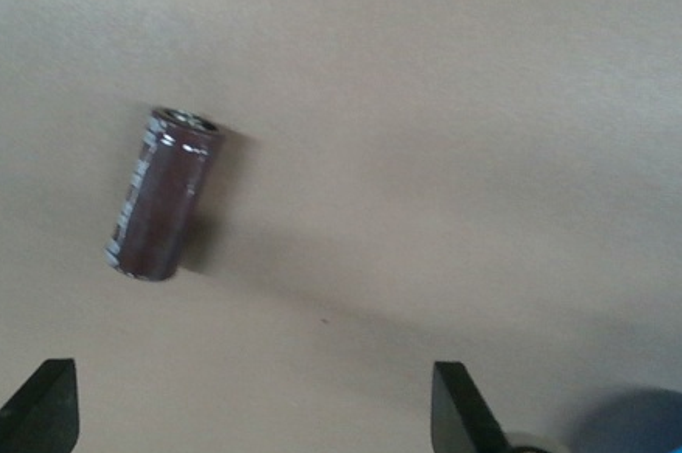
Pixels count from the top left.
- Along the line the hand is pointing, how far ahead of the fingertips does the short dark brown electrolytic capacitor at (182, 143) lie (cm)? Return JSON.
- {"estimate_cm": 5}
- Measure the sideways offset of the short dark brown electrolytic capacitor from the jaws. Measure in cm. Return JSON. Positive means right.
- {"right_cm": -3}
